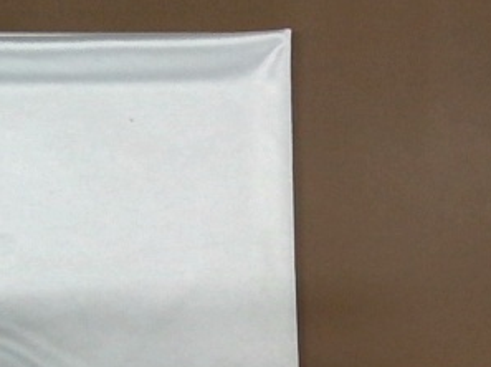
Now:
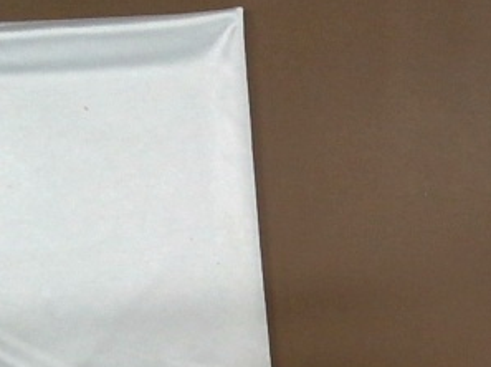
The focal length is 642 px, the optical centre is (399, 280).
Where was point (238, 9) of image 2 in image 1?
[287, 30]
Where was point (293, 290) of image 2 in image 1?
[325, 307]
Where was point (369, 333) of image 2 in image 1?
[397, 353]
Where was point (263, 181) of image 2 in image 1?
[301, 199]
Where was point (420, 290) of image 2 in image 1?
[450, 313]
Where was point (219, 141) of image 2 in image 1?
[260, 158]
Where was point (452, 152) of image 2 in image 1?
[488, 180]
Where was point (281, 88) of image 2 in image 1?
[324, 109]
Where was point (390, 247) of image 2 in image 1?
[423, 270]
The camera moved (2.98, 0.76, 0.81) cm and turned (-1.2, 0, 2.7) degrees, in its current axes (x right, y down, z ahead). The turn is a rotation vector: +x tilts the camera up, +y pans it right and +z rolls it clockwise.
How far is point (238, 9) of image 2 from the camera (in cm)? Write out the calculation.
Same point in image 1: (287, 30)
Lens distortion: small
Without the rotation = (287, 30) rotated by (1.2, 0, -2.7) degrees = (274, 20)
Disparity in x = 274 - 238 = 36 px
Pixels from centre = 274 - 399 = -125 px
Depth = (focal length * move right - pixels from centre * move ahead) / disparity = (642 * 2.98 - (-125) * 0.81) / 36 = (1913.16 - (-101.25)) / 36 = 2014.41 / 36 = 56.0 cm
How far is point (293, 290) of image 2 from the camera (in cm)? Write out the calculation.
Same point in image 1: (325, 307)
Lens distortion: small
Without the rotation = (325, 307) rotated by (1.2, 0, -2.7) degrees = (326, 297)
Disparity in x = 326 - 293 = 33 px
Pixels from centre = 326 - 399 = -73 px
Depth = (focal length * move right - pixels from centre * move ahead) / disparity = (642 * 2.98 - (-73) * 0.81) / 33 = (1913.16 - (-59.13)) / 33 = 1972.29 / 33 = 59.8 cm
